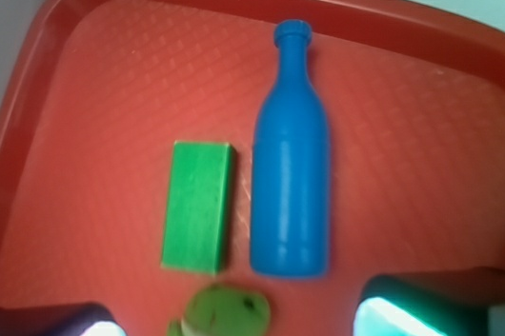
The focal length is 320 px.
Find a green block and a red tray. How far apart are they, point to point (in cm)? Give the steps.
Green block: pixel (198, 206), depth ~ 13.8 cm
Red tray: pixel (449, 168), depth ~ 13.2 cm
Difference in the image plane ~ 11.0 cm
Depth difference = 13.8 - 13.2 = 0.6 cm
Total distance = sqrt(difference in the image plane**2 + depth difference**2) = sqrt(11.0**2 + 0.6**2) = 11.0 cm
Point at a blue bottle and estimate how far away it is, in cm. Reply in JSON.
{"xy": [289, 168], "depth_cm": 12.3}
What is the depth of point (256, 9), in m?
0.15
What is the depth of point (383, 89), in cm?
13.8
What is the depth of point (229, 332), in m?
0.12
